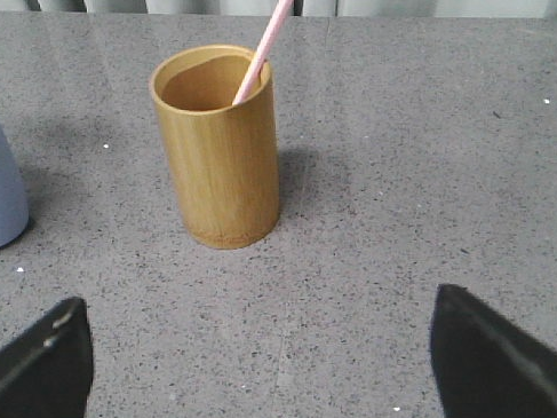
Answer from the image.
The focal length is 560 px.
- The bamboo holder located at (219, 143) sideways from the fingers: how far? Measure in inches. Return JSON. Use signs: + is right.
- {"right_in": -1.1}
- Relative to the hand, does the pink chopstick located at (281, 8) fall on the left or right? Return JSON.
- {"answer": "right"}
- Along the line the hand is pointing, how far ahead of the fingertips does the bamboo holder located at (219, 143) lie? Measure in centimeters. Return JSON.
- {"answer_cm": 23.5}
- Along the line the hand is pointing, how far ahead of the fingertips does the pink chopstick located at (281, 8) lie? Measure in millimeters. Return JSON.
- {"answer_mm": 267}
